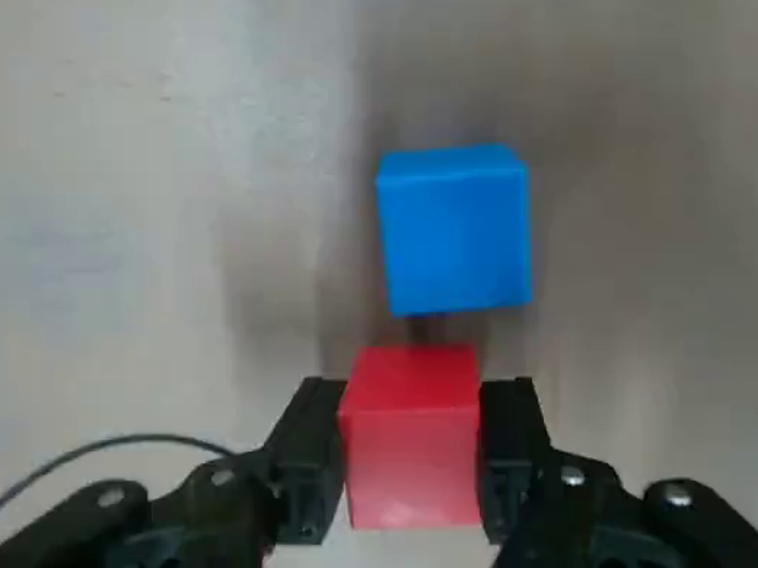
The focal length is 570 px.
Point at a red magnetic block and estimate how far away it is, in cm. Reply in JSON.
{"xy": [410, 436], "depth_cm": 12.6}
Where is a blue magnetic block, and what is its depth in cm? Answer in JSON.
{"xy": [454, 230], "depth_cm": 13.4}
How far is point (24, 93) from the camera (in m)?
0.15
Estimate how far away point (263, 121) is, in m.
0.15
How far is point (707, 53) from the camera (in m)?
0.16
